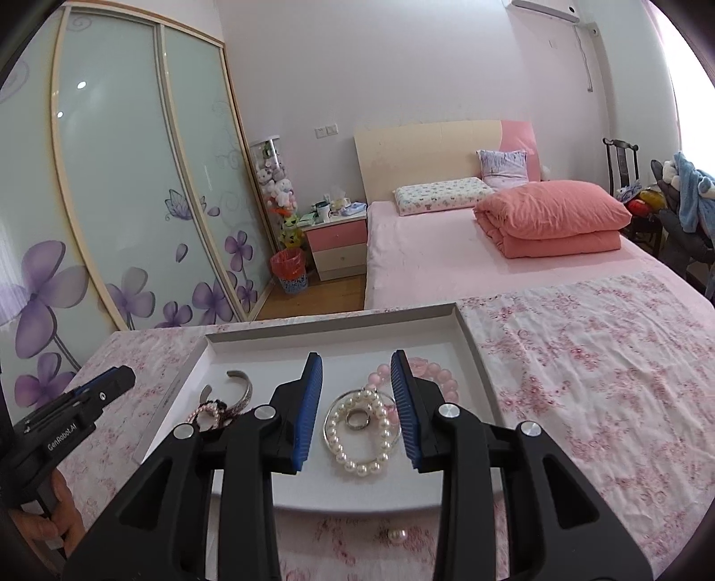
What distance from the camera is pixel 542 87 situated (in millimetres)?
1456

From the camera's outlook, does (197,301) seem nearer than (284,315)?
Yes

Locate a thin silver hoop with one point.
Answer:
[326,420]

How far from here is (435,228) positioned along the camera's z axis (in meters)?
1.394

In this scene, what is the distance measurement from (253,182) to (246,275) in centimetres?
79.8

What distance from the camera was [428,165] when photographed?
188.1cm

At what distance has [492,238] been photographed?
1.158 meters

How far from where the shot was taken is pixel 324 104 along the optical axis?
176.1cm

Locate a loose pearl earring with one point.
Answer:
[397, 535]

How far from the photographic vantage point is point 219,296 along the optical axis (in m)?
1.531

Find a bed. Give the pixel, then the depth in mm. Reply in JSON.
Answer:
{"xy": [447, 250], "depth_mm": 1164}

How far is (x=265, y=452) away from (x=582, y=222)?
48.72 inches

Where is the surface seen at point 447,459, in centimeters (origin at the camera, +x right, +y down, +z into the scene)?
(2.5, 4.7, 6.4)

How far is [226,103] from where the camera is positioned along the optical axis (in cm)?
162.8

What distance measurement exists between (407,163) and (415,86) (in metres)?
0.648

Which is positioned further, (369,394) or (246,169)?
(246,169)

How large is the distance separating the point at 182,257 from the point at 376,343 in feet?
4.443

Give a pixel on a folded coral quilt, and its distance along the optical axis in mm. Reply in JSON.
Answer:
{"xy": [554, 217], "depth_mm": 848}

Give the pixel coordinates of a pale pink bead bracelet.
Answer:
(445, 375)

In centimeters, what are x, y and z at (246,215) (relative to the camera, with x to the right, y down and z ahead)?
(-84.0, -56.7, 192.4)

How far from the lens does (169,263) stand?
1.138m

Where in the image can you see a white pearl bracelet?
[358,436]

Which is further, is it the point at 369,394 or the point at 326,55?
the point at 326,55
